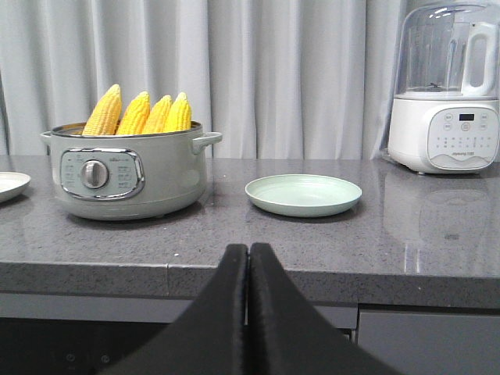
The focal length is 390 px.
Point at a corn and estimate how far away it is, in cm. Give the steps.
Location: (143, 115)
Edge pixels: (126, 110), (147, 119)
Apparent span = sqrt((147 - 126)**2 + (119 - 110)**2) = 23 px
Real span ~ 3.9 cm
Distance = focal length * real span / apparent span = 390 * 3.9 / 23 = 66.1 cm
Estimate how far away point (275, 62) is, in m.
1.01
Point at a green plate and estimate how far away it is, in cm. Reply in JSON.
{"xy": [302, 194], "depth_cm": 69.5}
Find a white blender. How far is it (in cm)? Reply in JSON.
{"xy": [445, 94], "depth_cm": 82.6}
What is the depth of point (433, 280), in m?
0.43
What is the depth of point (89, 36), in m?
1.03
